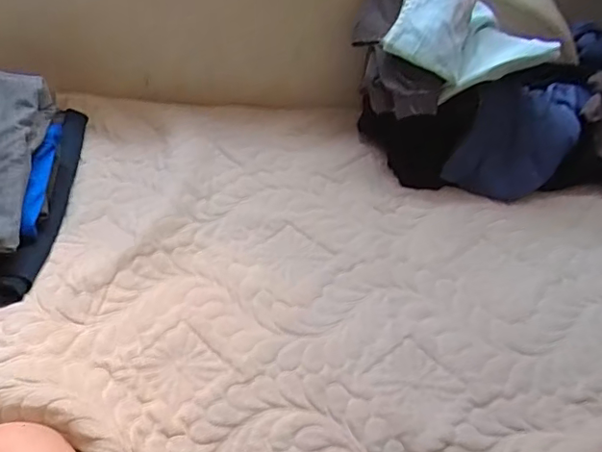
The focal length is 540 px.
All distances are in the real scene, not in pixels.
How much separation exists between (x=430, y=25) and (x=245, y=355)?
1.601ft

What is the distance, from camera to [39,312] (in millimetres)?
563

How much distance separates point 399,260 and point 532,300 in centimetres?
16.1

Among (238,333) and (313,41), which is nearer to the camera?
(238,333)

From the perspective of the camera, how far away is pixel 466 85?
752mm

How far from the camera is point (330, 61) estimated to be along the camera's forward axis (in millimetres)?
873

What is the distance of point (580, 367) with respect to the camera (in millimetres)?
646

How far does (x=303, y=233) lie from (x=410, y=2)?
1.130 ft

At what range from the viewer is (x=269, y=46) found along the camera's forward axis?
882 mm

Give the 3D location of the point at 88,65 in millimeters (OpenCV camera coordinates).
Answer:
(-341, -258, 852)

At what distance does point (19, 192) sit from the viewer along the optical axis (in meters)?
0.592

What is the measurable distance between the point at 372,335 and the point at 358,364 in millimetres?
44

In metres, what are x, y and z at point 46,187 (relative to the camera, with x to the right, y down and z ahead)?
(-0.311, -0.048, 0.636)

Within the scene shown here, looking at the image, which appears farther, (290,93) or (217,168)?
(290,93)

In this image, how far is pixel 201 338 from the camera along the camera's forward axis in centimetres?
58.9

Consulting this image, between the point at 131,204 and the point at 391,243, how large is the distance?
347 mm

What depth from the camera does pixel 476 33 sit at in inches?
32.04

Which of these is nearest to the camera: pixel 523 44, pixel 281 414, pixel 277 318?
pixel 281 414

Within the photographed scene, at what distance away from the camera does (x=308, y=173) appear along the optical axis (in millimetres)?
792

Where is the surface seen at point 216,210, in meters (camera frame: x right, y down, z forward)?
(-0.115, -0.021, 0.731)

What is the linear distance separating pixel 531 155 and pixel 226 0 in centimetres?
50.2

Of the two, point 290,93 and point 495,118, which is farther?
point 290,93

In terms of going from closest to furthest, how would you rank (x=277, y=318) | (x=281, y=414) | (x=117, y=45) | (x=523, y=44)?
(x=281, y=414)
(x=277, y=318)
(x=523, y=44)
(x=117, y=45)
